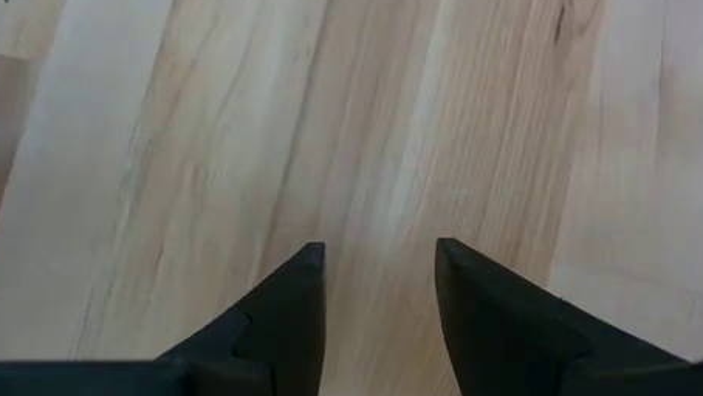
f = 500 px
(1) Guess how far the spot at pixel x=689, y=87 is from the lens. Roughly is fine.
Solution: 13 centimetres
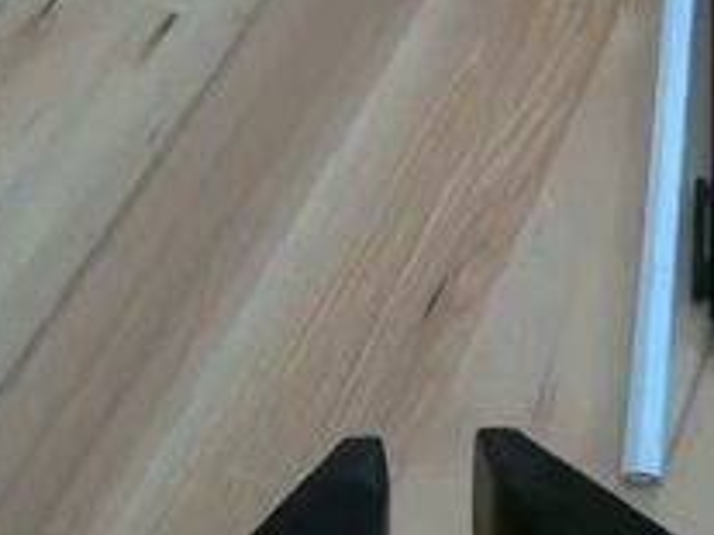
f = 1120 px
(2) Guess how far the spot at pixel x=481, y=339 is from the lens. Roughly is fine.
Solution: 23 centimetres
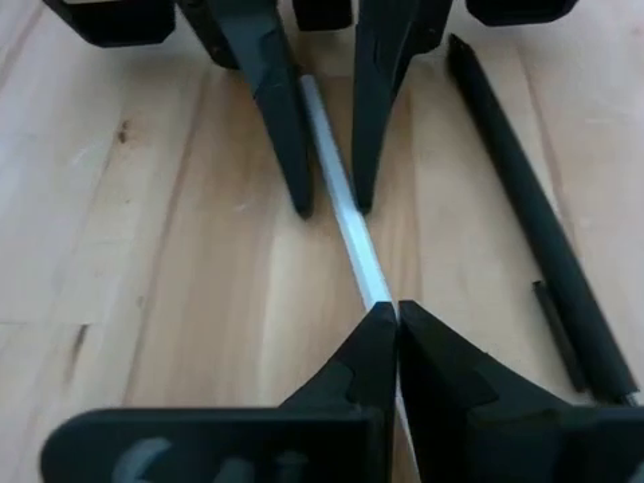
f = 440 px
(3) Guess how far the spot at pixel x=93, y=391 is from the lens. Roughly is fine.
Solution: 11 centimetres
